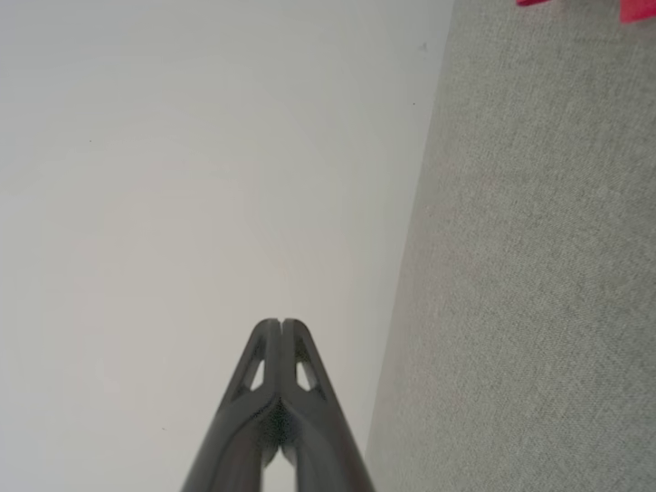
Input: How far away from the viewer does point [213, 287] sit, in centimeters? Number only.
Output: 65.0
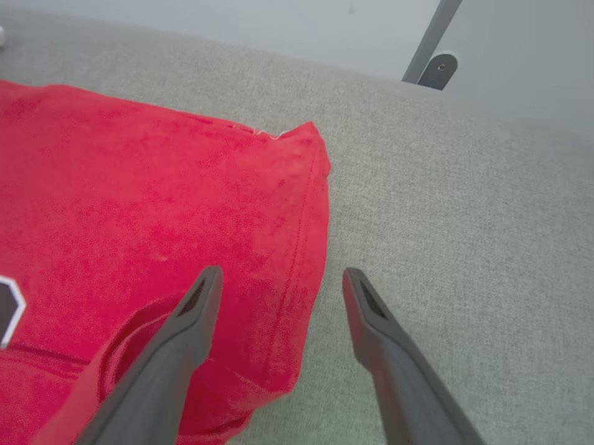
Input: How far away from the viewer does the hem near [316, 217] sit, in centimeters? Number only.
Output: 19.1
